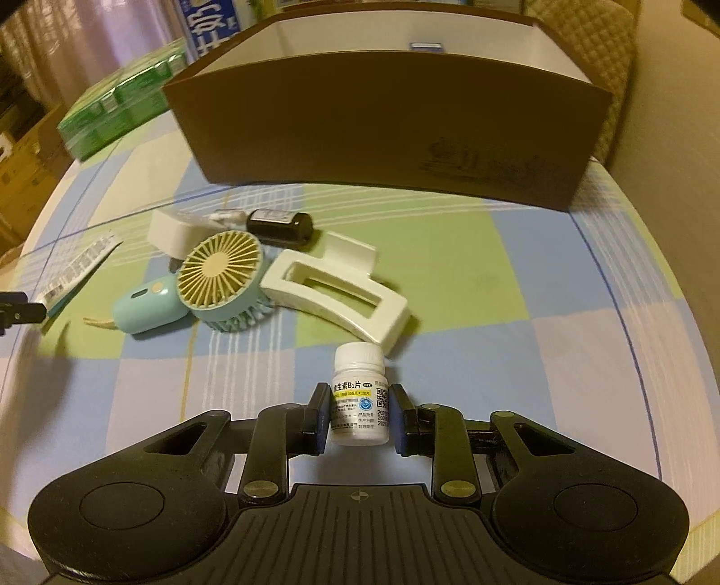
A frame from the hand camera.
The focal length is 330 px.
How far does the spot at pixel (120, 287) lie from the point of view of this shot? In cm, please.
Answer: 25.0 centimetres.
Camera distance of the spot at pixel (374, 518)? In cm, please.
Answer: 5.0 centimetres.
Can you estimate how far the spot at pixel (517, 159) is from the spot at pixel (532, 234)? In cm, please.
Answer: 5.8 centimetres.
Need the camera-distance difference: the spot at pixel (107, 237) minus the spot at pixel (504, 155). In cm, please.
Answer: 7.9 centimetres.
